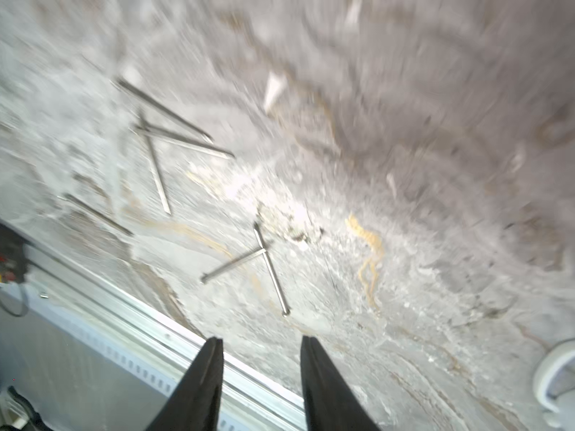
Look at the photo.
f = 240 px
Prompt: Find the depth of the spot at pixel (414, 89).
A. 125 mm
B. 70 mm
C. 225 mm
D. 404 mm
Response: A

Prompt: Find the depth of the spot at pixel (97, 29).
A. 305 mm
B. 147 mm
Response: B

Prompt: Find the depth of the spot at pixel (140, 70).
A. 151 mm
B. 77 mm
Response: A

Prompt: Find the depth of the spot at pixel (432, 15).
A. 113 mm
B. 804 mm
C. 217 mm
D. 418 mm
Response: A

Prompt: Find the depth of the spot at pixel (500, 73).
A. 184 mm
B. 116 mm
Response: B

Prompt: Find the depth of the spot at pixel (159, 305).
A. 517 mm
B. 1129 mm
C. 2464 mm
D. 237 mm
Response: D

